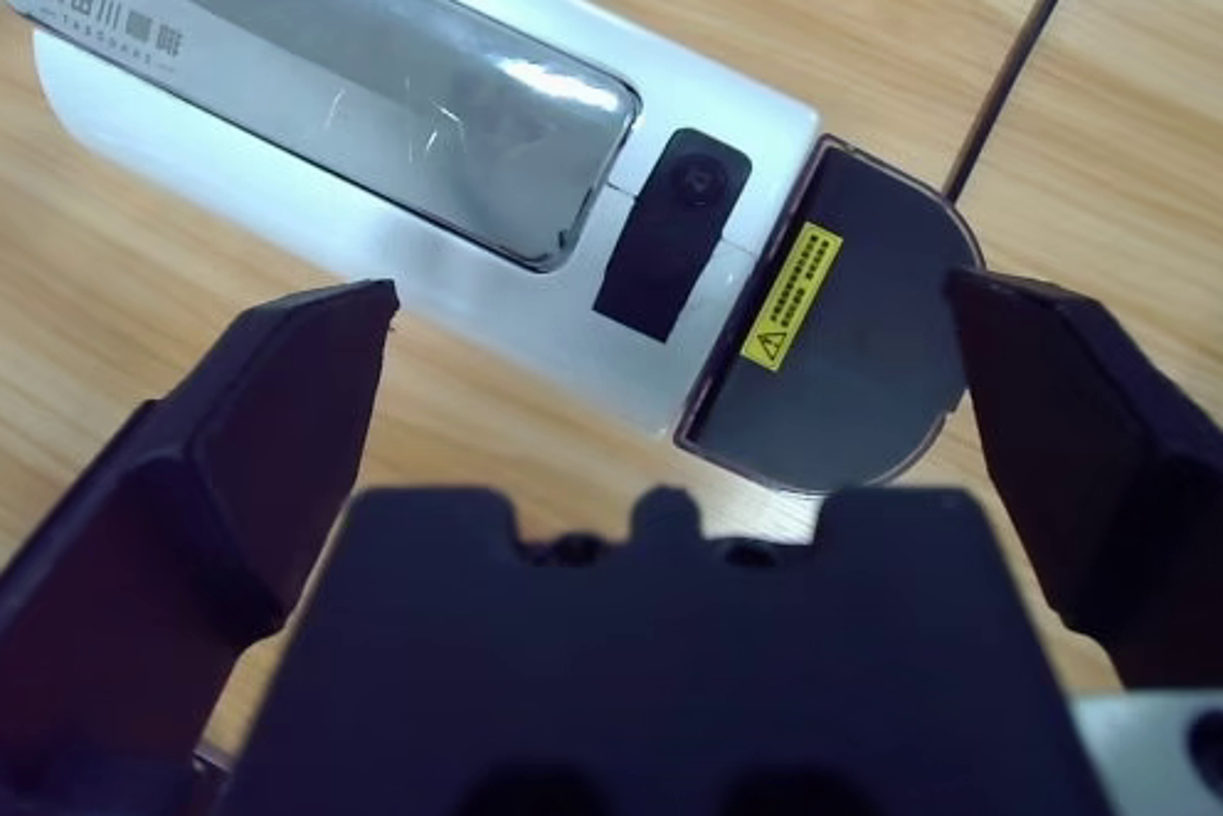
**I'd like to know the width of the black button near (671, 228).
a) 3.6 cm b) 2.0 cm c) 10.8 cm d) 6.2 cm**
b

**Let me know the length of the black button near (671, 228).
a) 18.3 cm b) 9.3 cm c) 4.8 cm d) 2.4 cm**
c

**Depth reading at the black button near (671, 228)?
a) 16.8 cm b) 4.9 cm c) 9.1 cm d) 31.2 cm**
a

